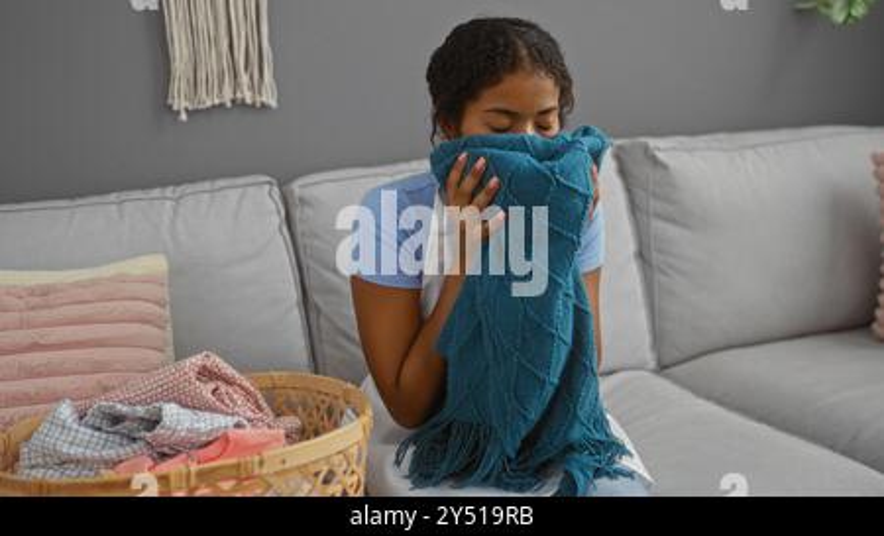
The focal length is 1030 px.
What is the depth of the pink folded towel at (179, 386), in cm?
128.4
